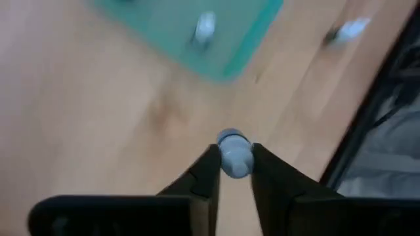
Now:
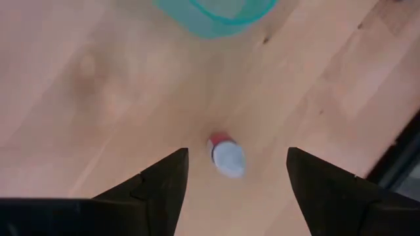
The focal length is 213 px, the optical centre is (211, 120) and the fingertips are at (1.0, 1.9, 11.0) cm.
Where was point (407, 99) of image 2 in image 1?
[351, 101]
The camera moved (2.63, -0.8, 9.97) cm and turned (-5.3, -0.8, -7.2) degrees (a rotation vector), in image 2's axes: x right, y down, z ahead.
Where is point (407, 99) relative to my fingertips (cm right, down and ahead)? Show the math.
In image 1: (351, 101)
Lens distortion: small
Corrected for the turn = (351, 101) rotated by (5.3, 0.8, 7.2) degrees = (359, 99)
Parallax in x = 359 - 407 = -48 px
Pixels from centre = 359 - 211 = 148 px
Depth = (focal length * move right - pixels from centre * move ahead) / parallax = (213 * 2.63 - 148 * 9.97) / (-48) = (560.19 - 1475.56) / (-48) = -915.37 / (-48) = 19.1 cm
Right of the camera: about 17.8 cm
Down from the camera: about -1.9 cm
From the fingertips = (right, down, depth) - fingertips = (17.8, -1.9, 19.1) - (1.0, 1.9, 11.0) = (16.8, -3.8, 8.1) cm
Between the fingers? no
